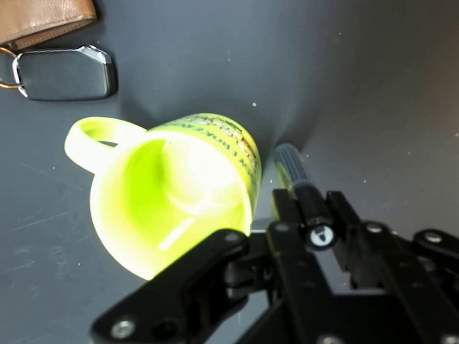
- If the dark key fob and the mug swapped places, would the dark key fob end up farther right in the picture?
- Yes
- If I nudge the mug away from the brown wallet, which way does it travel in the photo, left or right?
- Right
